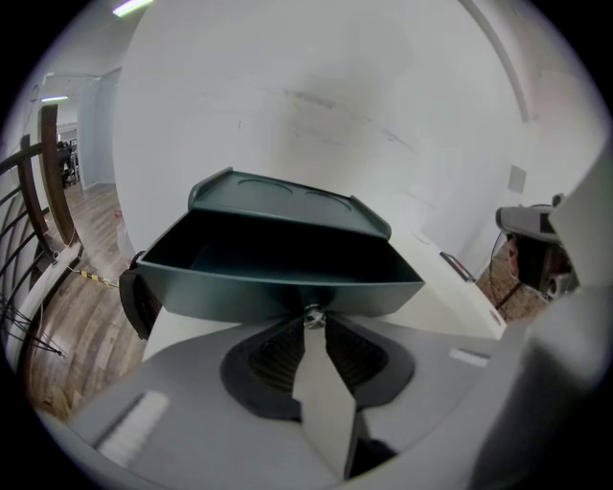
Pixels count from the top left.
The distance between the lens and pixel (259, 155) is 35.2 cm.
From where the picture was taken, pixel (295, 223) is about 14.7 cm away.
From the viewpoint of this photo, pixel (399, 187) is 46.8 cm away.
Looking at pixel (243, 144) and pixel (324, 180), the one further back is pixel (324, 180).
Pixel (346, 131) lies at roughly 34.4 cm from the camera.
